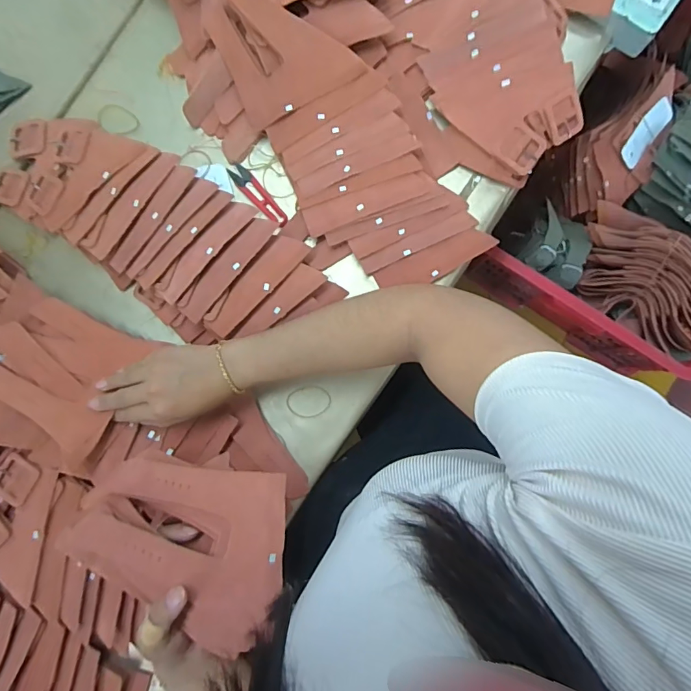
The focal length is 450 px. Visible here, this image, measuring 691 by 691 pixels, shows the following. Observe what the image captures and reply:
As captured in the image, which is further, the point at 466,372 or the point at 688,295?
the point at 688,295

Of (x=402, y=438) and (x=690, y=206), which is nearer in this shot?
(x=402, y=438)

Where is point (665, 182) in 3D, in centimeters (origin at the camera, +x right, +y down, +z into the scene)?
(51.8, -26.5, 73.2)

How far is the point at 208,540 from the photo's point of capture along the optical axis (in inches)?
15.13

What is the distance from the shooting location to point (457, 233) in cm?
55.2

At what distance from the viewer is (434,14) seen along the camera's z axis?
1.760ft

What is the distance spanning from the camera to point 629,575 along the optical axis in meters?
0.171

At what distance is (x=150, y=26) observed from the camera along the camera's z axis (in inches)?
22.43

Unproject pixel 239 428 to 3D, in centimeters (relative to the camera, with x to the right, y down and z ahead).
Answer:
(-12.4, 9.8, 52.9)

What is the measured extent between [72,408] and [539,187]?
83.3 cm

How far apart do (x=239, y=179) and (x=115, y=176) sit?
140 millimetres

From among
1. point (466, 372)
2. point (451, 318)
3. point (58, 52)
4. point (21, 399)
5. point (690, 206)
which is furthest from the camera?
point (690, 206)

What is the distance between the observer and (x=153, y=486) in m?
0.380

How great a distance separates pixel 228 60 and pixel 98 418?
430mm

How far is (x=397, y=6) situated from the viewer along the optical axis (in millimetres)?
540

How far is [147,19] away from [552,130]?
0.518 meters

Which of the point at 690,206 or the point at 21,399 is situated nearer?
the point at 21,399

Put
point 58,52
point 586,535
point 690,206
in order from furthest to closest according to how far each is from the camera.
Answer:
point 690,206
point 58,52
point 586,535

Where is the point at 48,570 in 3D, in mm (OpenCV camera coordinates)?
(-322, 244, 489)

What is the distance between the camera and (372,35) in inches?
20.38

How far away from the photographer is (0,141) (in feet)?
1.828

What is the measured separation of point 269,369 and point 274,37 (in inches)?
14.41

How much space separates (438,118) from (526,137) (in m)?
0.106
